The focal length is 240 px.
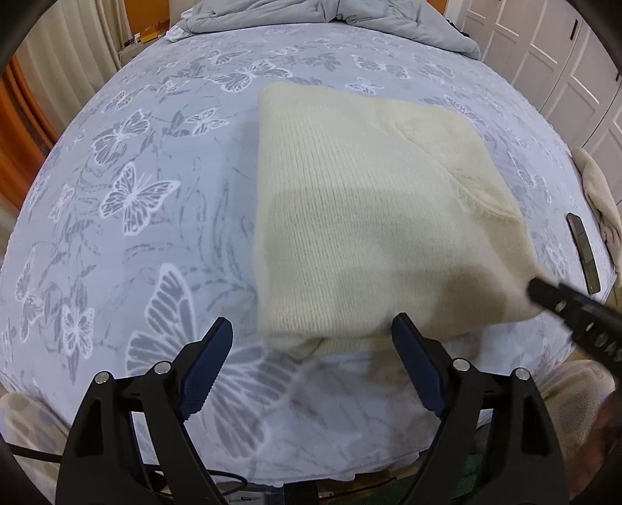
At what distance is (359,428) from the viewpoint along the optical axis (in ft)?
0.450

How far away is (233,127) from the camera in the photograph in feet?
0.860

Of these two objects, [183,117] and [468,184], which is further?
[183,117]

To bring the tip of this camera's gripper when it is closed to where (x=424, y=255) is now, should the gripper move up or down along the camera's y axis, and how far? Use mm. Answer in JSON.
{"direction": "up", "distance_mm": 34}

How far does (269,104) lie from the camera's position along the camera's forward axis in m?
0.168

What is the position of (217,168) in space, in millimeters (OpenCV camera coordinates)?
(-99, -90, 231)

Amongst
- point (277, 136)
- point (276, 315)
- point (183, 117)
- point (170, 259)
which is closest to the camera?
point (276, 315)

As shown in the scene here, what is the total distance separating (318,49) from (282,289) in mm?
600

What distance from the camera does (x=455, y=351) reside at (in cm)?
15.9

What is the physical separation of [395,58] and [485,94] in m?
0.290

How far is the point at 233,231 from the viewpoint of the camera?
200mm

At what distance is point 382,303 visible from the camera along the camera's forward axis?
0.116 m

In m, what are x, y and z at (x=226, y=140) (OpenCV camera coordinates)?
(-0.101, -0.135, 0.251)

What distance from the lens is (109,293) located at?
0.165 metres

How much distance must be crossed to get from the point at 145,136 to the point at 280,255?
0.318 metres

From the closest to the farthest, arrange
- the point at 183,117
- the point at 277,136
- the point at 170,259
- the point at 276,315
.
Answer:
the point at 276,315 → the point at 277,136 → the point at 170,259 → the point at 183,117

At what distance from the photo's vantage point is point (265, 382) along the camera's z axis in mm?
149

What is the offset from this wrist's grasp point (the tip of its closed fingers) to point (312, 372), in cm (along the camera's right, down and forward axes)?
(0.1, 5.0, 2.3)

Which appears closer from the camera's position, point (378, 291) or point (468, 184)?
point (378, 291)

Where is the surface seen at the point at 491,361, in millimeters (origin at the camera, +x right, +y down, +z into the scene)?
(163, 98, 153)

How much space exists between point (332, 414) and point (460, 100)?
0.583 m

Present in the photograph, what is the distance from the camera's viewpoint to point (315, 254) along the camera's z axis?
0.378 feet

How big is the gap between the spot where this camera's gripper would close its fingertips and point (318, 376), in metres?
0.057

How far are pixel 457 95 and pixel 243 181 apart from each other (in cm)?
50.8

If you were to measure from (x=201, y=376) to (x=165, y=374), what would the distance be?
0.047ft

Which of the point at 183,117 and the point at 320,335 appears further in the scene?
the point at 183,117

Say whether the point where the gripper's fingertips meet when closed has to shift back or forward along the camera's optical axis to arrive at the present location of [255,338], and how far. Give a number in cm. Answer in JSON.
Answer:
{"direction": "forward", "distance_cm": 3.1}
